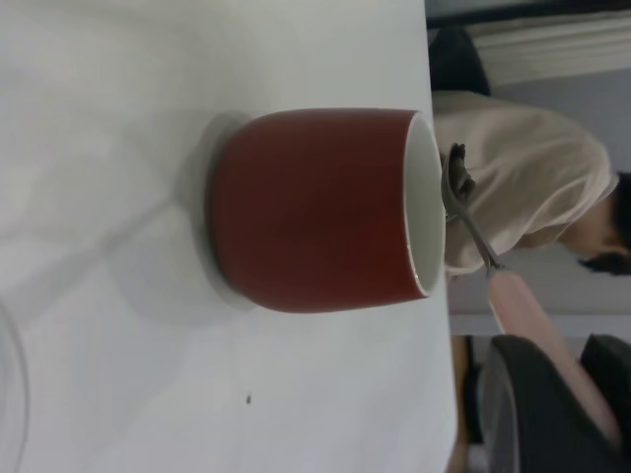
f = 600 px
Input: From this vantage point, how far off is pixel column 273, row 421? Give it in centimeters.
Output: About 31.2 centimeters from the camera.
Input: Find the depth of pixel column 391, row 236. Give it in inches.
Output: Pixel column 391, row 236 sits about 9.0 inches away.
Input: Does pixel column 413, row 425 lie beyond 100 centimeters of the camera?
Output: no
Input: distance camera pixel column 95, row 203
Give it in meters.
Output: Its depth is about 0.202 meters.
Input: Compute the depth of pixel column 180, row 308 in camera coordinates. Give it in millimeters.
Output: Estimated at 243 millimeters.
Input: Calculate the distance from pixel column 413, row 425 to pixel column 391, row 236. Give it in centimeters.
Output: About 41.2 centimeters.
